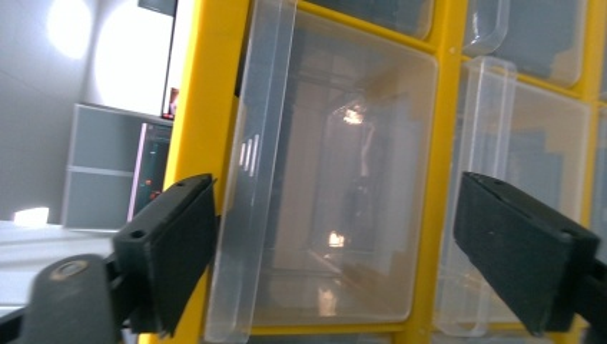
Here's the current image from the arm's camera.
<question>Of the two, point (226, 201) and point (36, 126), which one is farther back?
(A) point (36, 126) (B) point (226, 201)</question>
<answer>A</answer>
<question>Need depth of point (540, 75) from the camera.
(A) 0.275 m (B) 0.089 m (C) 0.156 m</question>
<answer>C</answer>
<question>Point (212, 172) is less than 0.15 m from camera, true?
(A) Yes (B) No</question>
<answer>A</answer>
